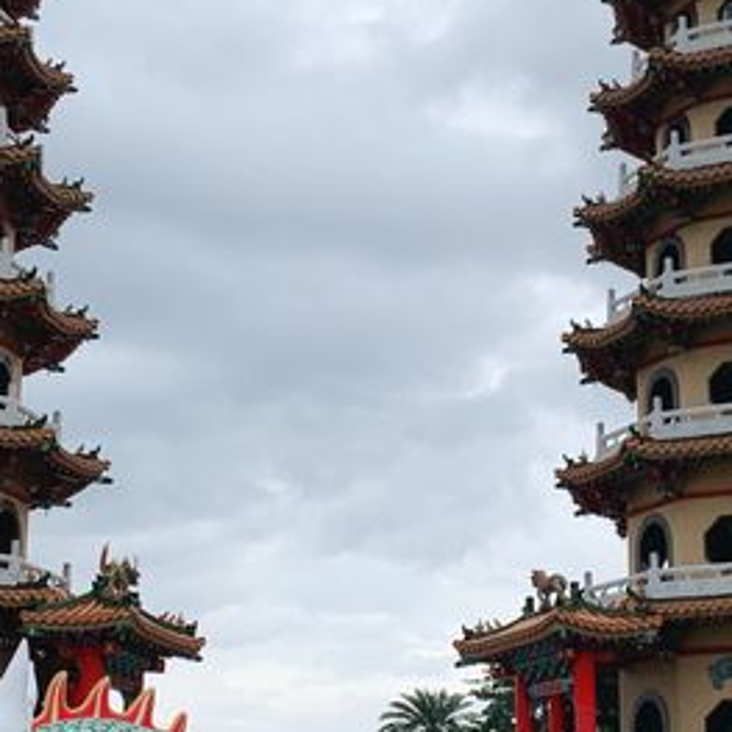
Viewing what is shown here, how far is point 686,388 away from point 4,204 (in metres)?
12.5

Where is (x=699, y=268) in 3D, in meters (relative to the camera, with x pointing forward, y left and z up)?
(34.14, -5.82, 1.69)

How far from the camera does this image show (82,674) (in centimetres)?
3086

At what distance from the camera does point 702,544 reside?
107ft

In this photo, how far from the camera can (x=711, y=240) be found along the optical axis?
34.9 metres

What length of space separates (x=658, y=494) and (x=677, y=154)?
20.2 ft

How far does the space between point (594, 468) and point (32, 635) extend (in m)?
9.98

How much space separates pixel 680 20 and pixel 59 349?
13.1m

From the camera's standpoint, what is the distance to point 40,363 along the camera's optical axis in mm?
35770

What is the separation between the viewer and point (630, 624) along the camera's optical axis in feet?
99.5

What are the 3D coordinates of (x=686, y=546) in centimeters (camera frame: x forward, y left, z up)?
(3264, -536, -303)

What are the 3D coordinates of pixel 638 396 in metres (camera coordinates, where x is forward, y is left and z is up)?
(35.40, -4.94, -0.56)

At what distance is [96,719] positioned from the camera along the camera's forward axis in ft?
81.5

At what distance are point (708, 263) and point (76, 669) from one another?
13166mm

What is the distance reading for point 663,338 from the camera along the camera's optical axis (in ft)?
111

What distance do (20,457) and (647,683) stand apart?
36.5 ft

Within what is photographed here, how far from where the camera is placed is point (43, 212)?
3564 cm

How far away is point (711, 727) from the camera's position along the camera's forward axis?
104ft
